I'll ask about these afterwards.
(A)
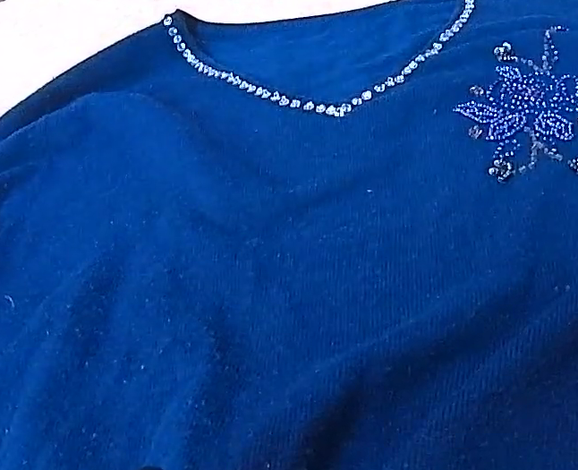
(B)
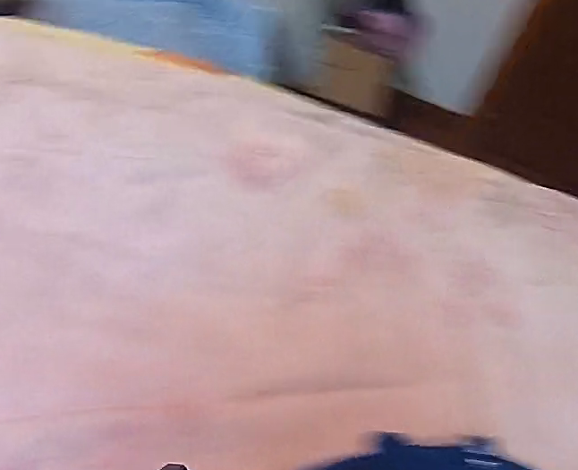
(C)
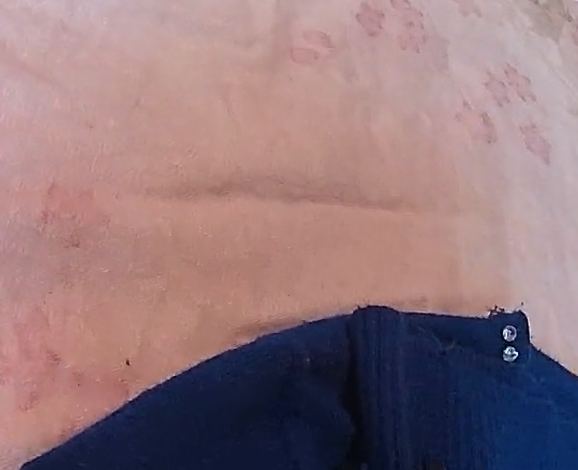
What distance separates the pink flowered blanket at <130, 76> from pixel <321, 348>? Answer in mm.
It's about 99 mm.
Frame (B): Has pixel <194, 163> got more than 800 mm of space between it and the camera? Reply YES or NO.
NO.
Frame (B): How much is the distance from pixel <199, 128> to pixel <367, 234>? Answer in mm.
Somewhere around 141 mm.
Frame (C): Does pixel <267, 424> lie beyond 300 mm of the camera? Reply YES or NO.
NO.
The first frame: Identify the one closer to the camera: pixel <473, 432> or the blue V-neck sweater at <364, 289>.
Pixel <473, 432> is closer.
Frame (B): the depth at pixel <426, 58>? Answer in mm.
2166 mm from the camera.
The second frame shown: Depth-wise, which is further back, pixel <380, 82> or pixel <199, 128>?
It's pixel <380, 82>.
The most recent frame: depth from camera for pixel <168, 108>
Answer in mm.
Its depth is about 191 mm.
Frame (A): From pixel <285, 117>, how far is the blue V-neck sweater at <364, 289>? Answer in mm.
About 127 mm.
